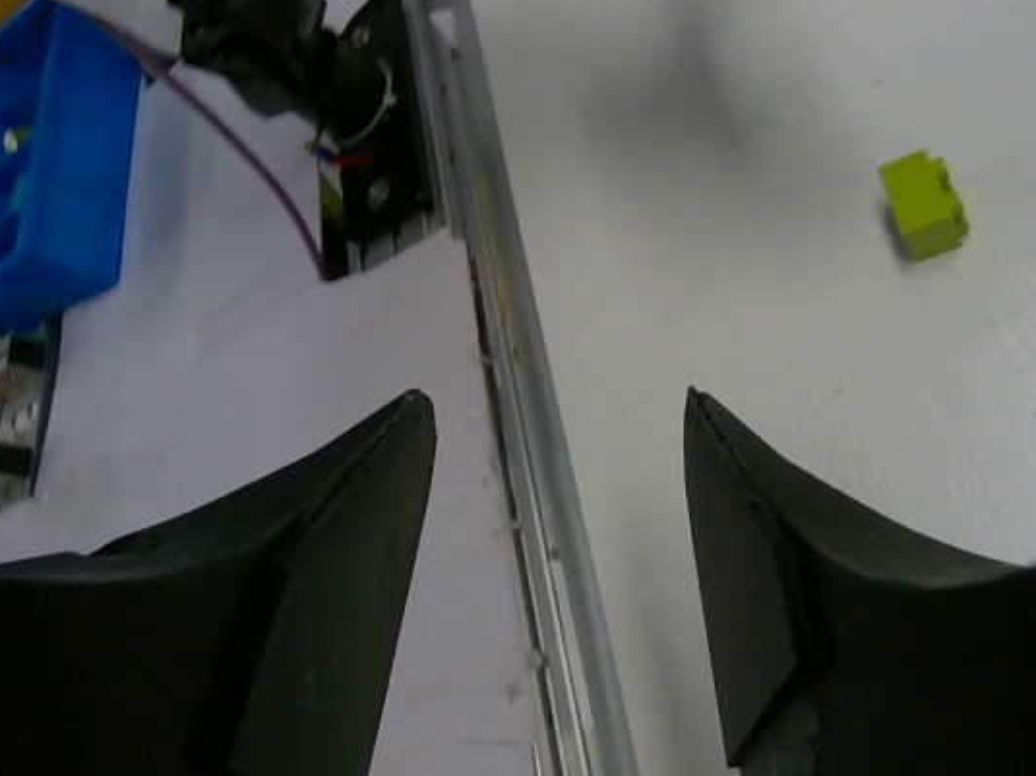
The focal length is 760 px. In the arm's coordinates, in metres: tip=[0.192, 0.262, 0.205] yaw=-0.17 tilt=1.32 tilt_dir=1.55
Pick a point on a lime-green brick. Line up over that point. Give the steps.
Lime-green brick: pixel (928, 209)
Spot straight below the gripper: (816, 523)
Offset right in the image ≈ 0.064 m
Offset up in the image ≈ 0.107 m
Image right, in the arm's axes = (cos(yaw), sin(yaw)) = (cos(-0.17), sin(-0.17)) = (0.986, -0.169)
Image up, in the arm's axes = (-sin(yaw), cos(yaw)) = (0.169, 0.986)
Move = offset right × image right + offset up × image up = 0.064 × (0.986, -0.169) + 0.107 × (0.169, 0.986) = (0.081, 0.095) m
Goal = tip + move = (0.192, 0.262) + (0.081, 0.095) = (0.273, 0.357) m
Distance to move = √(0.081² + 0.095²) = 0.125 m
Lined up to begin with (within 0.02 m)? 0.125 ≥ 0.02, so no
